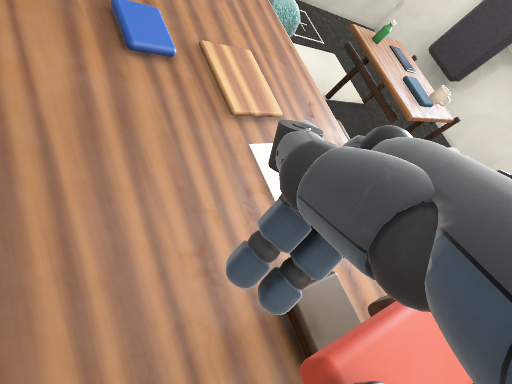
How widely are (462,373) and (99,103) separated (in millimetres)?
449

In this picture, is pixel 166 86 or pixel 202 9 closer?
pixel 166 86

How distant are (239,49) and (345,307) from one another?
492mm

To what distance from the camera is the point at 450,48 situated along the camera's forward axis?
3295 mm

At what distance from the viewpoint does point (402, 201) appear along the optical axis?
70mm

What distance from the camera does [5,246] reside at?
11.93 inches

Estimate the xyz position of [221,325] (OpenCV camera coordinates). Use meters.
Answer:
(-0.038, 0.148, 0.380)

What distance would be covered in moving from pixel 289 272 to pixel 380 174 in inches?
3.11

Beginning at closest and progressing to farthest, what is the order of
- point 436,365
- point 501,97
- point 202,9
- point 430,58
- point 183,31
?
point 436,365 < point 183,31 < point 202,9 < point 501,97 < point 430,58

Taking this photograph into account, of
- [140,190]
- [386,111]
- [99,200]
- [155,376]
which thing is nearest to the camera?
[155,376]

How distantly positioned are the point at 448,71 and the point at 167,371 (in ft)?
12.55

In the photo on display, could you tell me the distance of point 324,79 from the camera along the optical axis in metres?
2.61

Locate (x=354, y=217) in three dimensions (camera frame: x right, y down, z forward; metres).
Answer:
(0.022, 0.006, 0.076)

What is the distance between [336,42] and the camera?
3168 mm

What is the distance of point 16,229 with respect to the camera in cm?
31.4

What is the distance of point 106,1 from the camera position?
529 millimetres

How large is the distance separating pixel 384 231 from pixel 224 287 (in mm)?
355

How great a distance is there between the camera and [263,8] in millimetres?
826

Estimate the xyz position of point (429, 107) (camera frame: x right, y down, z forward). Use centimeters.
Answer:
(98.7, -48.1, 195.2)

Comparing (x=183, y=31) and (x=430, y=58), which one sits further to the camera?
(x=430, y=58)

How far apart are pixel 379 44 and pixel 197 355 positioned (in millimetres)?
2091

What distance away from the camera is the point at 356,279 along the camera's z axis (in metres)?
0.54

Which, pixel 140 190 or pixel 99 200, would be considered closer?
pixel 99 200
